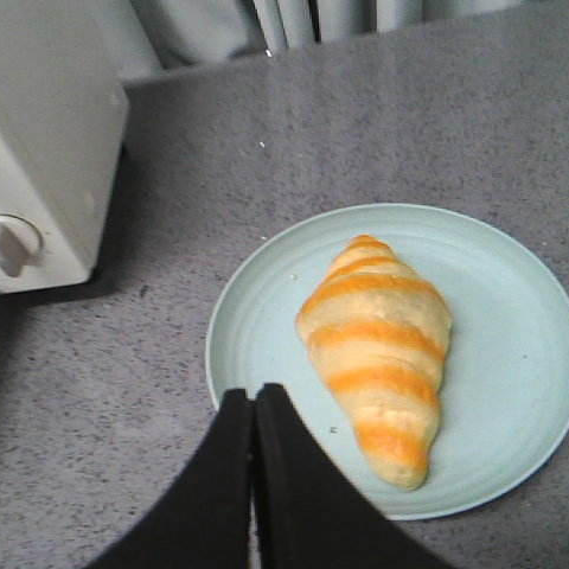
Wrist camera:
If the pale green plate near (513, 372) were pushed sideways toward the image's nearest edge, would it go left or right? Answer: right
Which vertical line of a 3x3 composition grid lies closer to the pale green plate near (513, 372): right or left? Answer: right
